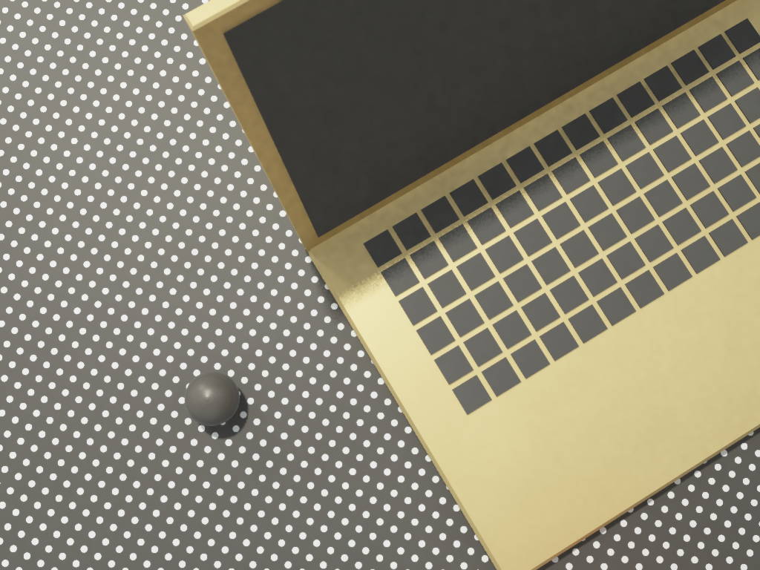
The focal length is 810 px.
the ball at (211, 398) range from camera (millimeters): 428
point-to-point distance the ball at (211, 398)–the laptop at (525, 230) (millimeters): 195
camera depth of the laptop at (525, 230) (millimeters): 459
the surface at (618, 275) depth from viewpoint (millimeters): 457
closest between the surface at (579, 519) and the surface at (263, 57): surface at (263, 57)
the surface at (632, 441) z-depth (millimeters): 444
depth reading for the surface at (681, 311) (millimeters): 455
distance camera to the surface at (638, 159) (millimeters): 466
